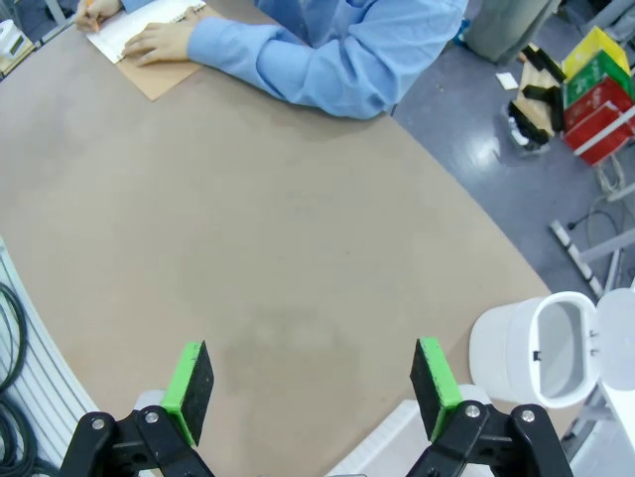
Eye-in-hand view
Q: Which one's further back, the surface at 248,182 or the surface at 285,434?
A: the surface at 248,182
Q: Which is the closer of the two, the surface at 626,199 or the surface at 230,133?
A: the surface at 230,133
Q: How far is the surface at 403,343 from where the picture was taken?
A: 44.9 centimetres
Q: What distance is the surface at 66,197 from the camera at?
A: 44.2 centimetres
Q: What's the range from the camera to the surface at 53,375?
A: 49.5 centimetres
